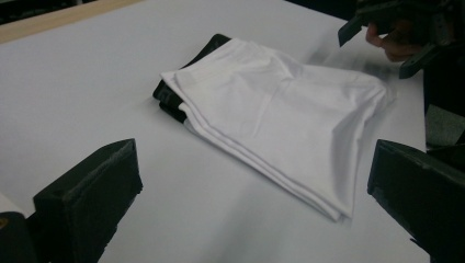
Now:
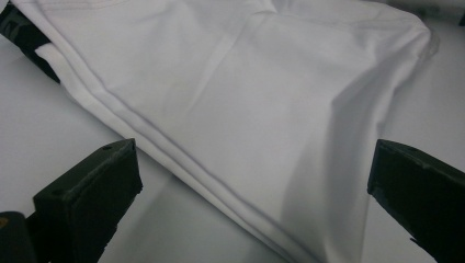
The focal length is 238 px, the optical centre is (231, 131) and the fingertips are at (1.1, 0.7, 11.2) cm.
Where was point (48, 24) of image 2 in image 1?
[182, 93]
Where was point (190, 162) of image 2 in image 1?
[261, 162]
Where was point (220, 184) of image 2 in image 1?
[278, 172]
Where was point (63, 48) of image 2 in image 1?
[189, 105]
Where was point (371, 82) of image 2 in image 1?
[354, 119]
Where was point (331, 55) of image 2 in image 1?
[329, 103]
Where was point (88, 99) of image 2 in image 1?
[201, 130]
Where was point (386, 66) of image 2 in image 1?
[361, 109]
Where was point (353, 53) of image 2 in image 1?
[342, 102]
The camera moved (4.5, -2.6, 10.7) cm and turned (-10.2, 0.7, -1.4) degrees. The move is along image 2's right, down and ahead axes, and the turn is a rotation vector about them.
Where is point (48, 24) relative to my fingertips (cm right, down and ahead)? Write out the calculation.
In image 1: (182, 93)
Lens distortion: small
Without the rotation = (182, 93) rotated by (10.2, -0.7, 1.4) degrees = (178, 46)
Parallax in x = 178 - 48 = 130 px
Pixels from centre = 178 - 231 = -53 px
Depth = (focal length * move right - pixels from centre * move ahead) / parallax = (238 * 4.5 - (-53) * 10.7) / 130 = (1071 - (-567.1)) / 130 = 1638.1 / 130 = 12.6 cm
Right of the camera = (x - centre x) * depth / focal length = (48 - 231) * 12.6 / 238 = -9.7 cm
Down from the camera = (y - centre y) * depth / focal length = (24 - 131) * 12.6 / 238 = -5.7 cm
Offset = (right, down, depth) - fingertips = (-9.7, -5.7, 12.6) - (1.1, 0.7, 11.2) = (-10.8, -6.4, 1.4) cm
Between the fingers? no
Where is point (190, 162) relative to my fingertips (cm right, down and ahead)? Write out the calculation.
In image 1: (261, 162)
Lens distortion: small
Without the rotation = (261, 162) rotated by (10.2, -0.7, 1.4) degrees = (258, 120)
Parallax in x = 258 - 190 = 68 px
Pixels from centre = 258 - 231 = 27 px
Depth = (focal length * move right - pixels from centre * move ahead) / parallax = (238 * 4.5 - 27 * 10.7) / 68 = (1071 - 288.9) / 68 = 782.1 / 68 = 11.5 cm
Right of the camera = (x - centre x) * depth / focal length = (190 - 231) * 11.5 / 238 = -2.0 cm
Down from the camera = (y - centre y) * depth / focal length = (162 - 131) * 11.5 / 238 = 1.5 cm
Offset = (right, down, depth) - fingertips = (-2.0, 1.5, 11.5) - (1.1, 0.7, 11.2) = (-3.1, 0.8, 0.3) cm
Between the fingers? maybe
